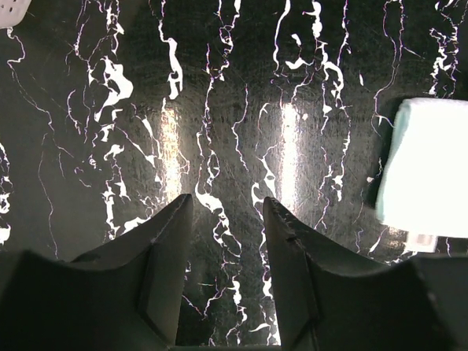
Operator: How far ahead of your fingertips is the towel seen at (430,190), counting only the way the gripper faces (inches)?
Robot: 3.3
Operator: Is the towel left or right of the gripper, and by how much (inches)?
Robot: 7.4 to the right
